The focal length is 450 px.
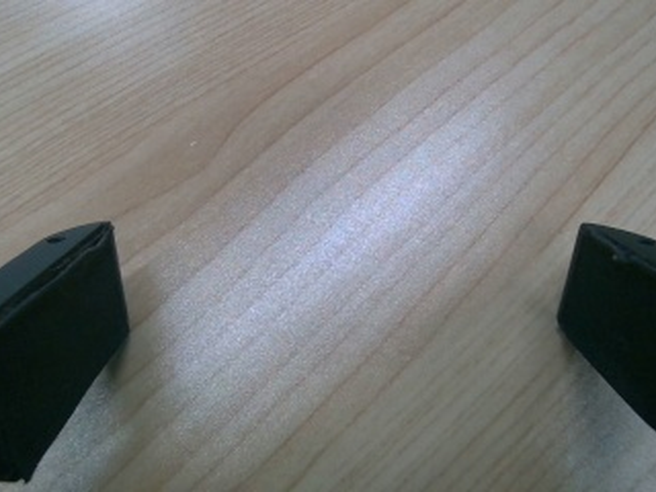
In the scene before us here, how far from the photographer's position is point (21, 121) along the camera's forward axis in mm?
112

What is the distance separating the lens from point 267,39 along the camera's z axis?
126 millimetres

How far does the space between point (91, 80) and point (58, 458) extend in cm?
9.4

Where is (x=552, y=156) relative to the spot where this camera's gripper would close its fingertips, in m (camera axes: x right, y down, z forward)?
(0.050, -0.029, 0.002)

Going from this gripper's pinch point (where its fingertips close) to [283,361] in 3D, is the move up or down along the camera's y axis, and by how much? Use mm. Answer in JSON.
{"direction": "down", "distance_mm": 18}

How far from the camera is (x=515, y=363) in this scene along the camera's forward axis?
94 mm

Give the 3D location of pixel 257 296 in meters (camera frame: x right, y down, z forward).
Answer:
(-0.016, 0.011, 0.097)

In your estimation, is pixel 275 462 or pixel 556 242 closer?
pixel 275 462

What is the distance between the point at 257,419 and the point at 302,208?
4.8 cm

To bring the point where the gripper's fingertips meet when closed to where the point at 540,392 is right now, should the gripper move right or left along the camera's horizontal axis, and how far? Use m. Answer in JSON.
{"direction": "right", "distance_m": 0.037}

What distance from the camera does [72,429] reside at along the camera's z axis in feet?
0.279

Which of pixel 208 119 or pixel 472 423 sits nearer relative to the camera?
pixel 472 423

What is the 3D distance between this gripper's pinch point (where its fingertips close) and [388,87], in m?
0.051

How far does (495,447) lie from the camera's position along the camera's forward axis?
87 mm

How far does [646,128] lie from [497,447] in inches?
3.65

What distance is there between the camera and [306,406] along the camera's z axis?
89 millimetres

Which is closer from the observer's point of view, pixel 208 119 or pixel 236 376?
pixel 236 376

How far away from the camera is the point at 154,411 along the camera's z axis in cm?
8.7

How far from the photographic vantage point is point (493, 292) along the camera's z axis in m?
0.100

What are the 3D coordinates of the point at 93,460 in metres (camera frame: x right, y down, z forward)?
(-0.045, 0.041, 0.083)

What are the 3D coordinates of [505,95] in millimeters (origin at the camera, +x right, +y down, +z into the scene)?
(48, -41, 122)

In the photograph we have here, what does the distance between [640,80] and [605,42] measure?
16 millimetres

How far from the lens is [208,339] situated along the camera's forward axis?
93 millimetres

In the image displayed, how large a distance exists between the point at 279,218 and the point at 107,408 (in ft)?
0.177
